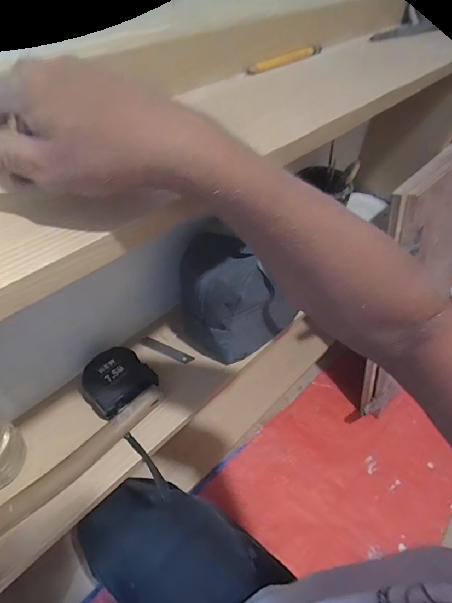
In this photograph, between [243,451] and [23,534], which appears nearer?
[23,534]

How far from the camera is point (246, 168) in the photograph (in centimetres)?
20.0

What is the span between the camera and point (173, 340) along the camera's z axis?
1.960 feet

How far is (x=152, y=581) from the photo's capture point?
0.529 m

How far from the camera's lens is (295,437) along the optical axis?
951 mm

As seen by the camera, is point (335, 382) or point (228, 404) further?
point (335, 382)

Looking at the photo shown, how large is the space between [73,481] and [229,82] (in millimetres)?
499

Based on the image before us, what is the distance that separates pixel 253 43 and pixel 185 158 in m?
0.312

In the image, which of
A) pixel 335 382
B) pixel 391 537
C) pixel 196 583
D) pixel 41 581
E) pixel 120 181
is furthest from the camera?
pixel 335 382

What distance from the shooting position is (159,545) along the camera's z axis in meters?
0.543

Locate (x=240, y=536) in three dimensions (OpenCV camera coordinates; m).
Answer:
(0.021, 0.346, 0.545)

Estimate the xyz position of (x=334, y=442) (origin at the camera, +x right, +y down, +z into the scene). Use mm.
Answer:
(279, 364, 951)

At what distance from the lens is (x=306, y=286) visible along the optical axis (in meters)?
0.257

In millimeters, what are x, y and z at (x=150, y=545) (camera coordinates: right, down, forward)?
(-112, 361, 547)

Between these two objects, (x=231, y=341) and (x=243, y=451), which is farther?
(x=243, y=451)

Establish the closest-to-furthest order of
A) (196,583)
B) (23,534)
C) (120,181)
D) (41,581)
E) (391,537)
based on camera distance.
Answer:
1. (120,181)
2. (23,534)
3. (196,583)
4. (41,581)
5. (391,537)

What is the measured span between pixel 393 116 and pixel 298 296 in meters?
0.785

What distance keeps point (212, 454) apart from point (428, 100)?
0.862 meters

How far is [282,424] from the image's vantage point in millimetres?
970

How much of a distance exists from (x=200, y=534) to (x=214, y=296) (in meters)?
0.351

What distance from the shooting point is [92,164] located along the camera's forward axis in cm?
19.2

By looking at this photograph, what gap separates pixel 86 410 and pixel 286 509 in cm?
58.0

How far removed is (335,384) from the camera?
1.082 m
